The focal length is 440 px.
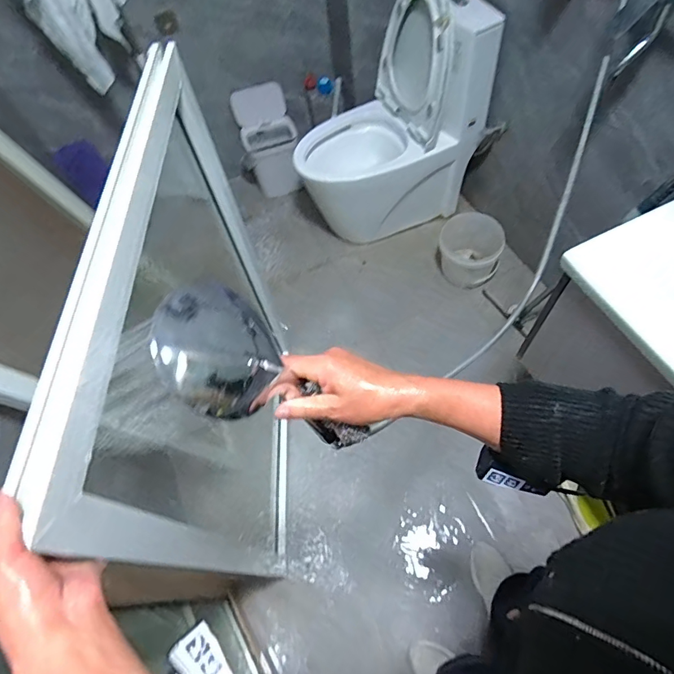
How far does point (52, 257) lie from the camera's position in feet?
3.694

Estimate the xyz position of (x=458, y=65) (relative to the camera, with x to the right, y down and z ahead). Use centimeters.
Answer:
(38.2, -85.4, 132.4)

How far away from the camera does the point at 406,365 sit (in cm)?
164.3

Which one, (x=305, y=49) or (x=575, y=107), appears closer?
(x=575, y=107)

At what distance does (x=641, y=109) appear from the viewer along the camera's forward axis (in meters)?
0.991

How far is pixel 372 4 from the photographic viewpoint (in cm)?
155.0

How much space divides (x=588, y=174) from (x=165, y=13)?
1474 mm

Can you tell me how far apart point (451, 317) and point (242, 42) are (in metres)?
1.312

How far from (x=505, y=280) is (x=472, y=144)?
20.60 inches

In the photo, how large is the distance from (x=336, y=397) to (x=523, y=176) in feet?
4.619

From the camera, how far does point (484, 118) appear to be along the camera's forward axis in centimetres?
146.8

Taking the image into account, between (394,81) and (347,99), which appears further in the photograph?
(347,99)

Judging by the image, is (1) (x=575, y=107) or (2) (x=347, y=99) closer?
(1) (x=575, y=107)

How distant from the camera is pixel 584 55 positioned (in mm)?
1091

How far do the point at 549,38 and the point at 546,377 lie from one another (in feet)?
3.145

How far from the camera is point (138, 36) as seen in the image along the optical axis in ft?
4.987

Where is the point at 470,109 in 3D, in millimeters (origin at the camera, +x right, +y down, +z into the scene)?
(460, -780, 1452)

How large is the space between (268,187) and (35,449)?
185.0 cm

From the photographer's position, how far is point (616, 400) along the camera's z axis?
38.2 centimetres

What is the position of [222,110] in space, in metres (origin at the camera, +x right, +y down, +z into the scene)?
(-0.471, -0.943, 1.830)

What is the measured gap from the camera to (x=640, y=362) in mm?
746

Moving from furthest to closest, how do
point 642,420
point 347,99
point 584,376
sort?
point 347,99, point 584,376, point 642,420

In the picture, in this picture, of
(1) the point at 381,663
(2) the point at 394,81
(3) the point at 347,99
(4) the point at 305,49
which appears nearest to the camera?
(1) the point at 381,663
